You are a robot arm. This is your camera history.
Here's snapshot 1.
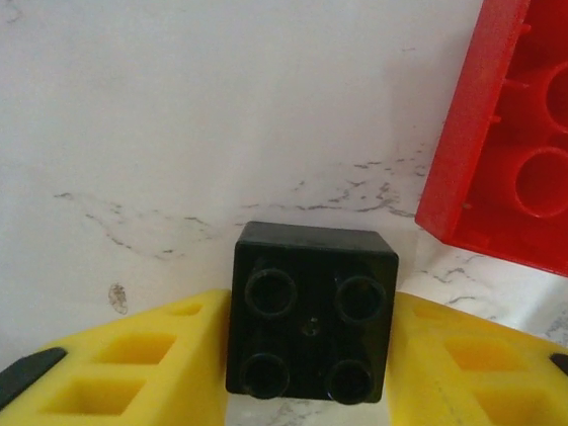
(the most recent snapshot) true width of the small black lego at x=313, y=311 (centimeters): 3.2
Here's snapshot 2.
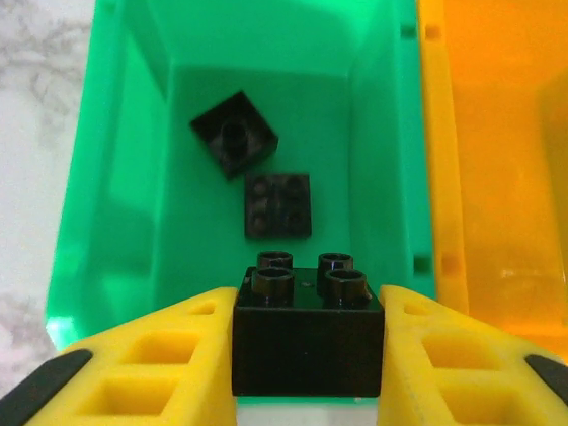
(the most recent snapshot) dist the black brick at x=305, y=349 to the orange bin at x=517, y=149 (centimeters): 20.6
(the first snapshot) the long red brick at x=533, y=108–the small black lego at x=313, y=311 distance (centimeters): 5.6
